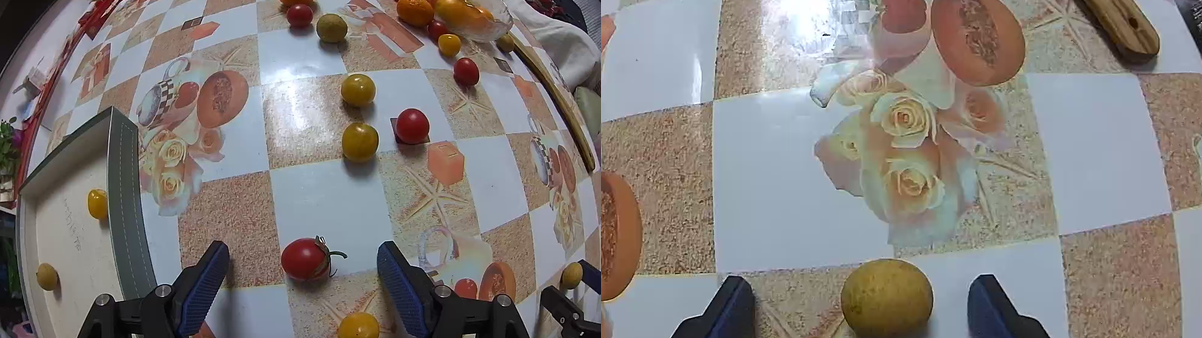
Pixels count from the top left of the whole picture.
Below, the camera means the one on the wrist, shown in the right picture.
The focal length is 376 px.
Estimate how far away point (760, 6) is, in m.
0.146
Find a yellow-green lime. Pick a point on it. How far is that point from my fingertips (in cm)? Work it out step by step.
Where the fingertips would meet: pixel (862, 290), depth ≈ 12.9 cm
Yellow-green lime: pixel (886, 300), depth ≈ 9.9 cm
Forward = object depth − fingertip depth = 9.9 − 12.9 = -3.0 cm
Right of the fingertips ≈ 0.6 cm
Down from the fingertips ≈ -0.5 cm
Straight-line distance = √(forward² + right² + down²) = √((-3.0)² + 0.6² + (-0.5)²) = 3.1 cm
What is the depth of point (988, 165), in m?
0.130
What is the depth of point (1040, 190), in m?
0.127
